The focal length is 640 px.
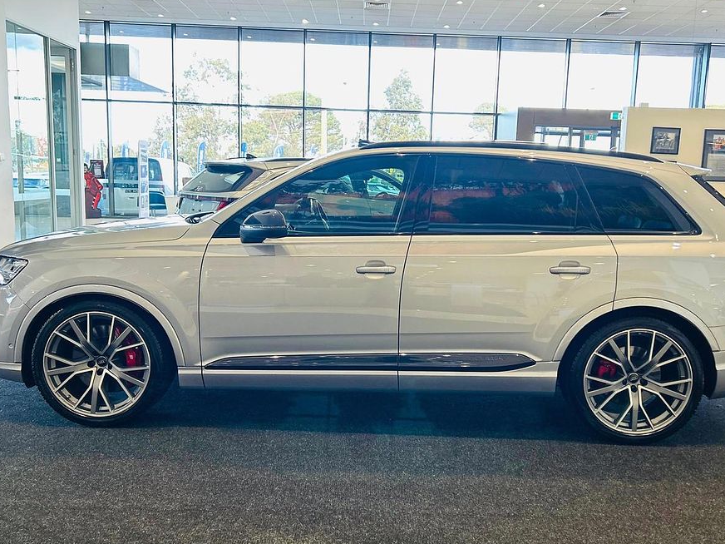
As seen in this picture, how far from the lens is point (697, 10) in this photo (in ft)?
41.9

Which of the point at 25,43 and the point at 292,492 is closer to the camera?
the point at 292,492

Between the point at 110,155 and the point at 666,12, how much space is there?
13.8 meters

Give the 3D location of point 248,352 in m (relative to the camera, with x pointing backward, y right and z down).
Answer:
(-3.32, -0.58, 0.41)

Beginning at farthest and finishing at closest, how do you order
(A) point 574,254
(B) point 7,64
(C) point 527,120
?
(C) point 527,120 → (B) point 7,64 → (A) point 574,254

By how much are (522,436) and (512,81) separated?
49.2ft

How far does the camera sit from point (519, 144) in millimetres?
3407

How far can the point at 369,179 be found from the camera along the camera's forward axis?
346 centimetres

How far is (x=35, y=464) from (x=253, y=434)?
100cm

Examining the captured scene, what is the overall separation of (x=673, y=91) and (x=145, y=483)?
17.9 m

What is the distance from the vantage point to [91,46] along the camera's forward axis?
14.5 m

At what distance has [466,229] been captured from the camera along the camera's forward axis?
3.29 metres

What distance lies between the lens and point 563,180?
10.8 ft

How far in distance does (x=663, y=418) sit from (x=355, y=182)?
2010 millimetres

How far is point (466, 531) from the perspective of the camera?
99.2 inches

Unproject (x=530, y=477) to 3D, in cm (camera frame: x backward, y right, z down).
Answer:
(-296, 78, 94)

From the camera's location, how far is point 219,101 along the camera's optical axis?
55.2ft

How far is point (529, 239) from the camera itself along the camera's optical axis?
3227 millimetres

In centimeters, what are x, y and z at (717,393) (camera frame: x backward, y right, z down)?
(-325, 181, 62)

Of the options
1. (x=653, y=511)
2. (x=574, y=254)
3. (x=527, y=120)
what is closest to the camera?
(x=653, y=511)

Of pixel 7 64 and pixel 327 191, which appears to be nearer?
pixel 327 191

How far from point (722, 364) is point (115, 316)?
3.09 m

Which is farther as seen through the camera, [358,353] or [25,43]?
[25,43]
